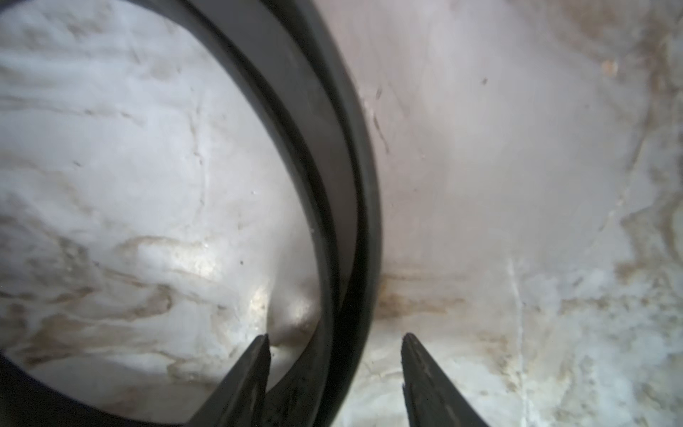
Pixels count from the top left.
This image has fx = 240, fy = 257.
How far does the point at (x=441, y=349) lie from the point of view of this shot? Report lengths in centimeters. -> Around 10.2 cm.
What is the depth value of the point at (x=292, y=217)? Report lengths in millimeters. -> About 89 mm.
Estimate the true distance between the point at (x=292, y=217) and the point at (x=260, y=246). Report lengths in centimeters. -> Close to 1.7 cm.
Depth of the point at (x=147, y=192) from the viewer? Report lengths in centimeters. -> It's roughly 8.7 cm from the lens.
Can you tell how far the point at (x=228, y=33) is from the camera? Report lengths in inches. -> It's about 2.9 in away.
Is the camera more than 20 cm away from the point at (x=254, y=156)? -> No
